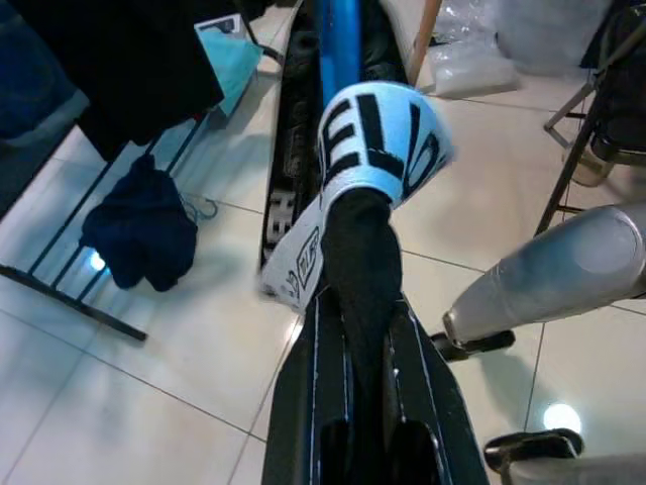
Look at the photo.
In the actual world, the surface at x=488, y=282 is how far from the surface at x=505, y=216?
About 54cm
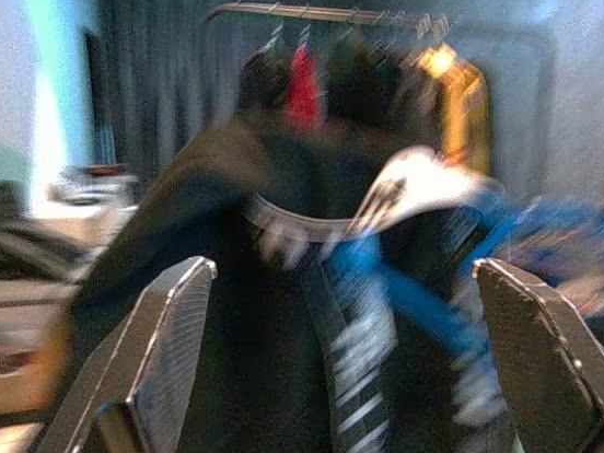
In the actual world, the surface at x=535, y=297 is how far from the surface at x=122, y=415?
About 8cm
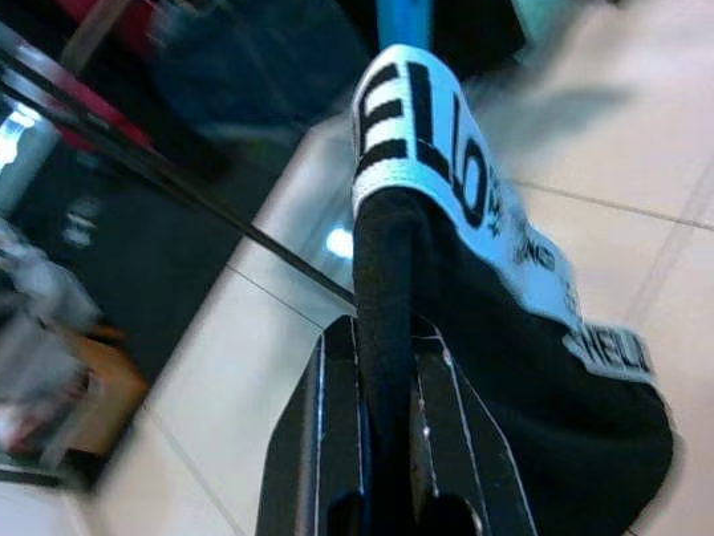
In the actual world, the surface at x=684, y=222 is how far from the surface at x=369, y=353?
About 112cm
